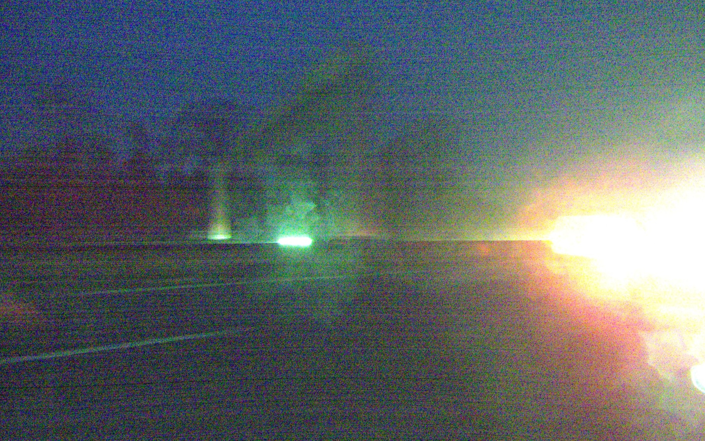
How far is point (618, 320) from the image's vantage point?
5.80 m

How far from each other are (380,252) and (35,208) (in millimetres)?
41025

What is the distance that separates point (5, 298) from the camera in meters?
6.95

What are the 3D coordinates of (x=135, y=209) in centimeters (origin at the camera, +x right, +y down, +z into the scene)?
(-2408, -119, 4069)

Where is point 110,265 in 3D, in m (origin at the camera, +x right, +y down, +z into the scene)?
(-5.54, 0.98, 8.38)

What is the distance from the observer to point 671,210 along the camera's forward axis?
6.75m

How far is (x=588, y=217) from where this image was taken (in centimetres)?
1267

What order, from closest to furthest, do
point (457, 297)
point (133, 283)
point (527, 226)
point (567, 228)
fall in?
point (457, 297) → point (133, 283) → point (567, 228) → point (527, 226)

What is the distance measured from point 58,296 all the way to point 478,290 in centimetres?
868

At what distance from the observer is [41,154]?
38758mm

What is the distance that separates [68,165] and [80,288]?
44243mm

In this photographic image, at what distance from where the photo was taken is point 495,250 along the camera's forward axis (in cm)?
1506

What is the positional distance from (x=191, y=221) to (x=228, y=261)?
33.0 metres

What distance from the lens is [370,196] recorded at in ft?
44.2

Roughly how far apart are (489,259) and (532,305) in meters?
7.86

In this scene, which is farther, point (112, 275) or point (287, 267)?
point (287, 267)

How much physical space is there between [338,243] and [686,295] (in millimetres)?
8412

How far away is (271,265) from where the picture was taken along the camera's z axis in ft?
33.3

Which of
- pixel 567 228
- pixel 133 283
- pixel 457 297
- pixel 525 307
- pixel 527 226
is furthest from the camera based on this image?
pixel 527 226

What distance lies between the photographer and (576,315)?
612cm

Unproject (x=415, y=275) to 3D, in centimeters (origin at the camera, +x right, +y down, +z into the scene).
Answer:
(172, 143, 991)

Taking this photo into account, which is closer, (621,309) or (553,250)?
(621,309)

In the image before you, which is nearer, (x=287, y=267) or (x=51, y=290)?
(x=51, y=290)
